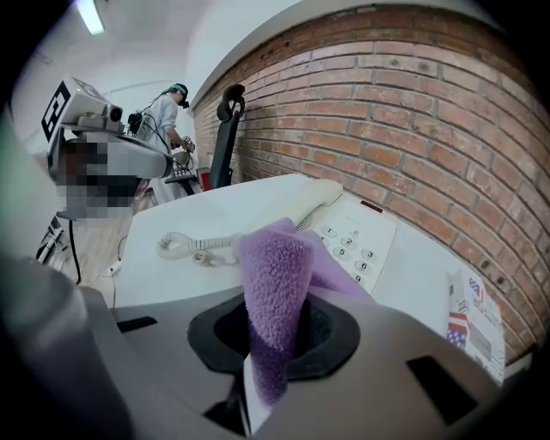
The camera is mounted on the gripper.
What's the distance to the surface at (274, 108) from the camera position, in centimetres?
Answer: About 52.3cm from the camera.
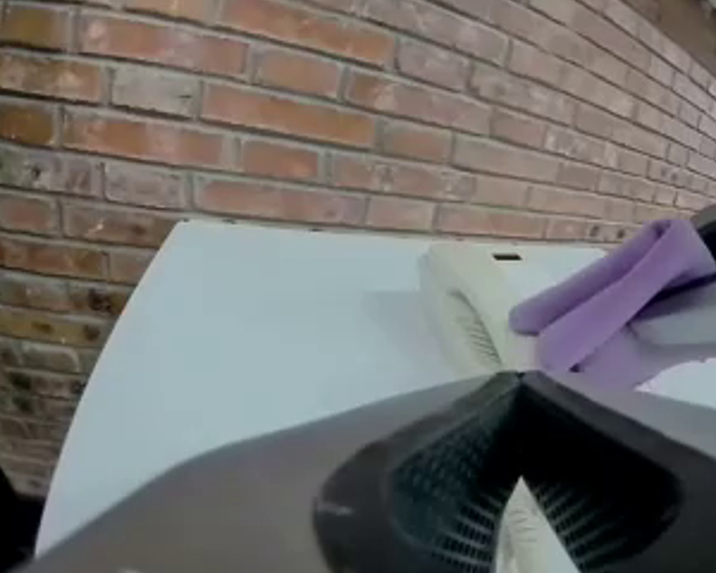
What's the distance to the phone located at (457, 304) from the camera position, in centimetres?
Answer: About 29.3cm from the camera.
